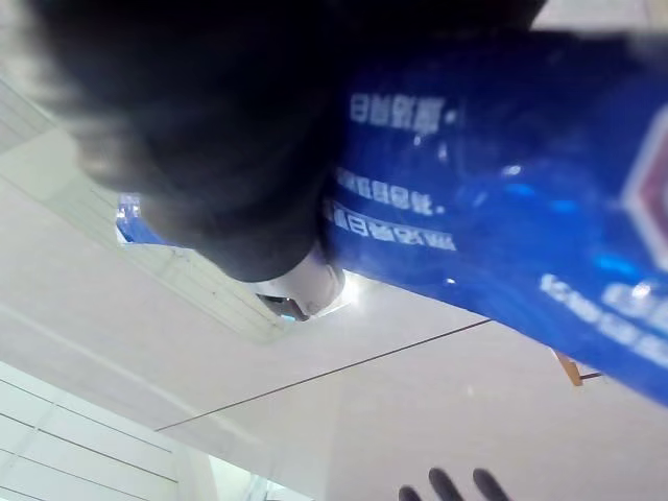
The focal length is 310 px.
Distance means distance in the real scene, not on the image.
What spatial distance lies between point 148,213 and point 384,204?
5.4cm

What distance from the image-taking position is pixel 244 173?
6.1 centimetres

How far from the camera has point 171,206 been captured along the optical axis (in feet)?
0.223

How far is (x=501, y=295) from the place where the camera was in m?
0.063

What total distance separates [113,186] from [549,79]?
0.081 metres

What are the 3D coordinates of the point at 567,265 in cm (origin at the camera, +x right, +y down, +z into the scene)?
(3.8, 0.0, 5.0)

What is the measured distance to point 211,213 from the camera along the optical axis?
0.069m

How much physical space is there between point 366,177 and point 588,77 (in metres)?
0.038

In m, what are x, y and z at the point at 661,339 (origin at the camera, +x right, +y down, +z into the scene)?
(0.048, 0.011, 0.044)

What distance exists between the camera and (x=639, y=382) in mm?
50

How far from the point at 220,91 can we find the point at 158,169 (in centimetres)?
2.0

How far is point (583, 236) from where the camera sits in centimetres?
4.6

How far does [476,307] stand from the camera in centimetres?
7.1

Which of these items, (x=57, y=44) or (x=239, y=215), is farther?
(x=239, y=215)

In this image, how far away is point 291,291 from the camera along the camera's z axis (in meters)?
0.095

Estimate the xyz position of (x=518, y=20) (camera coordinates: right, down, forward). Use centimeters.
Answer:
(3.3, -4.2, 5.3)

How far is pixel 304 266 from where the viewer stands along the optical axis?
90 millimetres

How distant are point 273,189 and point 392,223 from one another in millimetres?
27

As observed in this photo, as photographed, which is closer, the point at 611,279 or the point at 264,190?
the point at 611,279

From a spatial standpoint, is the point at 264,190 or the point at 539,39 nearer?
the point at 539,39
